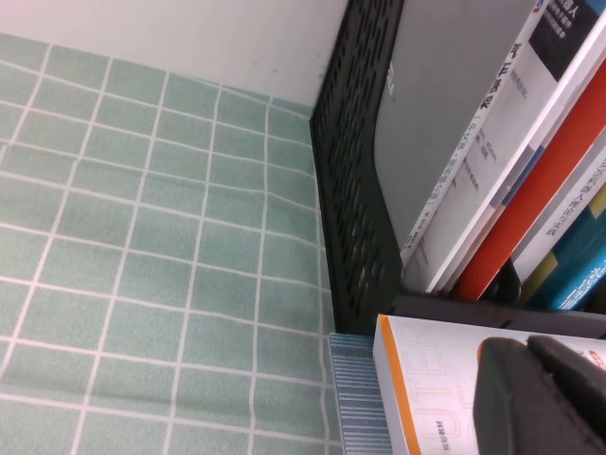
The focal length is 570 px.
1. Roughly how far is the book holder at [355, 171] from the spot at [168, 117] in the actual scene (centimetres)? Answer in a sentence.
The estimated distance from the spot at [168, 117] to the book holder at [355, 171] is 19.0 cm.
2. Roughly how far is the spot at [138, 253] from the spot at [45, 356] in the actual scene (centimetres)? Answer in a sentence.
The estimated distance from the spot at [45, 356] to the spot at [138, 253] is 9.7 cm.
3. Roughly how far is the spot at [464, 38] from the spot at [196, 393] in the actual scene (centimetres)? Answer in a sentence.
The estimated distance from the spot at [196, 393] to the spot at [464, 38] is 25.5 cm.
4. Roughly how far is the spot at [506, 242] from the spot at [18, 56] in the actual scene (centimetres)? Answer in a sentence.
The estimated distance from the spot at [18, 56] to the spot at [506, 242] is 42.6 cm.
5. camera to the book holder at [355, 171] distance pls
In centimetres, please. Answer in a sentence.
The depth of the book holder at [355, 171] is 43.4 cm.
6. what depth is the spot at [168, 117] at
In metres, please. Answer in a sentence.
The camera is separated from the spot at [168, 117] by 0.518 m.
